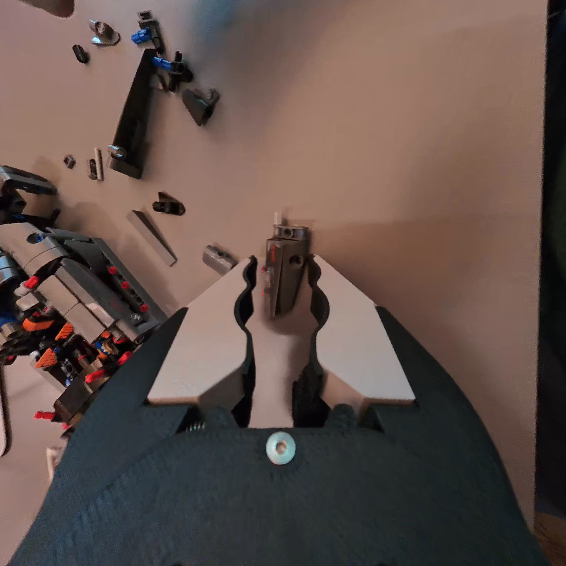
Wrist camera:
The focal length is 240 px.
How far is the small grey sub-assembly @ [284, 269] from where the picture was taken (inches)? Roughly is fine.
roughly 6 inches
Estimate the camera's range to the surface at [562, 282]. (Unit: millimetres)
roughly 132 millimetres
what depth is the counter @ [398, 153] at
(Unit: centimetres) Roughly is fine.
roughly 14 centimetres
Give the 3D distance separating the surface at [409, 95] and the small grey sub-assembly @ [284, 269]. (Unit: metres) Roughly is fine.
roughly 0.12 metres
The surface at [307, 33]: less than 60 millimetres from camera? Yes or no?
no
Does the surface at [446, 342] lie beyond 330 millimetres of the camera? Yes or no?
no
